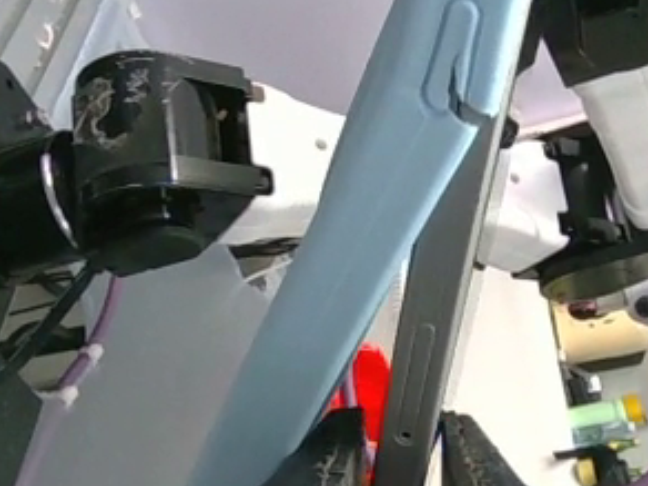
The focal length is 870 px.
Query: Does the camera see the spot at pixel (152, 333) from a shorter distance than the spot at pixel (349, 156)? Yes or no?
Result: No
Query: In the actual world, the spot at pixel (349, 156) is how far from the spot at pixel (152, 333)?
Result: 51.4 cm
Query: Tell me the distance from the viewpoint to the spot at pixel (107, 138).
Result: 37.8 cm
Query: How much distance separates the camera from the spot at pixel (43, 43)?
Result: 56.2 cm
